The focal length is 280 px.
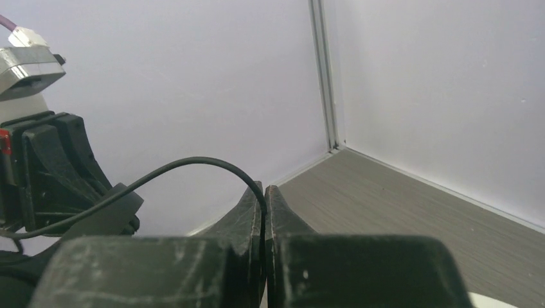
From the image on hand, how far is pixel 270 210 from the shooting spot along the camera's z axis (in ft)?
0.339

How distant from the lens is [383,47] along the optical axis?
658 mm

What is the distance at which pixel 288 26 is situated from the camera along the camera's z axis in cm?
74.3

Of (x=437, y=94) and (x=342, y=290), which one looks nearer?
(x=342, y=290)

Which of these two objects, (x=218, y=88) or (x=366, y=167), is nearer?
(x=218, y=88)

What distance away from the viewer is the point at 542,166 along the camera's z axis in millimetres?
493

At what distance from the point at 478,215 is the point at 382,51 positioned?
42.0 centimetres

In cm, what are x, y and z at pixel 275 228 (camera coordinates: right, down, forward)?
(0.2, 2.2, 8.6)

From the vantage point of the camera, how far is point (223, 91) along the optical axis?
2.343 ft

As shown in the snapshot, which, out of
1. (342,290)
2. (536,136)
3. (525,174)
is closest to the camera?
(342,290)

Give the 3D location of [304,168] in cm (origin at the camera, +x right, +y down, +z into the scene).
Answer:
(11.2, 3.4, 86.8)

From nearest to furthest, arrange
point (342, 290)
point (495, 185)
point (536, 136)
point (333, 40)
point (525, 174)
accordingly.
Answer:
point (342, 290), point (536, 136), point (525, 174), point (495, 185), point (333, 40)

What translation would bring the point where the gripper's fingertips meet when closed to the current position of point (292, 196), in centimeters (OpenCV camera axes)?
(6.6, 8.8, 61.5)

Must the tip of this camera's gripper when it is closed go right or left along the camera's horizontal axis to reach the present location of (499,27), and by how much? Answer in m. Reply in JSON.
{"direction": "right", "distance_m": 0.387}

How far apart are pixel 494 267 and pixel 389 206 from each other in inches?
8.62

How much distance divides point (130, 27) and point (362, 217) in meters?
0.647

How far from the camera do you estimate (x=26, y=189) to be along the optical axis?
0.223m

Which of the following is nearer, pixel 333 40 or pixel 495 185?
pixel 495 185

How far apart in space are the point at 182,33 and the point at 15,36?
46.0 centimetres

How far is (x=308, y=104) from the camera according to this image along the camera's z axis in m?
0.874

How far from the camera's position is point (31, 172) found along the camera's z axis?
0.722 ft

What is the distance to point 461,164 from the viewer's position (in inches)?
24.36

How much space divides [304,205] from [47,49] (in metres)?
0.607

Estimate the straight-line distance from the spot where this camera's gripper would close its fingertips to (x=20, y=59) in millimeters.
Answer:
201

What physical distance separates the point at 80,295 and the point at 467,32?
2.135 feet

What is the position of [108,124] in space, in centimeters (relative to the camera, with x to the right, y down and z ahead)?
(-35.1, -7.2, 60.5)

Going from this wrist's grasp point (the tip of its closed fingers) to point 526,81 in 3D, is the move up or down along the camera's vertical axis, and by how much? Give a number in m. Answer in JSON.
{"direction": "up", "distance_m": 0.146}
